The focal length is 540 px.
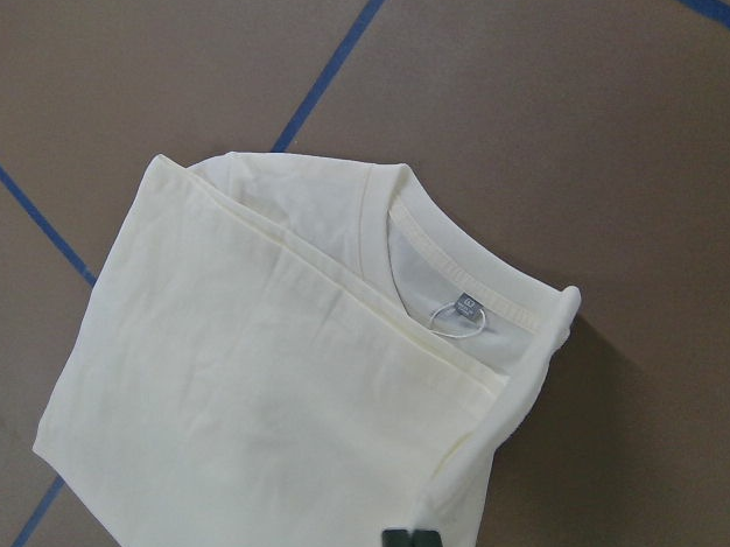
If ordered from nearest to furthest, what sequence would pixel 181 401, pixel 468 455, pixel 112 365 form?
pixel 468 455
pixel 181 401
pixel 112 365

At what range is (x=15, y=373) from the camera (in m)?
0.492

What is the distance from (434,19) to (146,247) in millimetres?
273

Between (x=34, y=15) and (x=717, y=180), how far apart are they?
0.571 metres

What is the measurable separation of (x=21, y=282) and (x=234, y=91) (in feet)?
0.911

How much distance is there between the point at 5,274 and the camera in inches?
19.79

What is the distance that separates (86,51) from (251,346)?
0.304 m

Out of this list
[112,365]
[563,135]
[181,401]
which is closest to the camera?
[563,135]

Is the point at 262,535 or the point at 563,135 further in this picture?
the point at 262,535

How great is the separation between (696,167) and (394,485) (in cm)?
25.3

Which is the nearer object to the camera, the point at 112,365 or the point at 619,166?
the point at 619,166

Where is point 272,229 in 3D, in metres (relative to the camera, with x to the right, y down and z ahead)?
(-0.065, -0.031, 0.378)

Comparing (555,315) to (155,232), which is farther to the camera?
(155,232)

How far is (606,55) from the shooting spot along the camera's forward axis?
30.1 cm

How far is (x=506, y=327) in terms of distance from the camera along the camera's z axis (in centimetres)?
31.8

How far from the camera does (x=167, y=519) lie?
0.416 m

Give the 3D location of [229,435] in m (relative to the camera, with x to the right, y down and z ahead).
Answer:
(-0.099, 0.118, 0.394)

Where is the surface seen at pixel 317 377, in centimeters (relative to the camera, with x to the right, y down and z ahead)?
(-3.2, 7.1, 36.7)

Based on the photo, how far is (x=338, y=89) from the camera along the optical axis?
366 millimetres

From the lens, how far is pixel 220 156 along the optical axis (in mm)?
390

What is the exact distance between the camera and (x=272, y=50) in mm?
388

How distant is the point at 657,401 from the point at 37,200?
0.512 metres

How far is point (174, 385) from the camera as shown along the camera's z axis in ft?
1.361
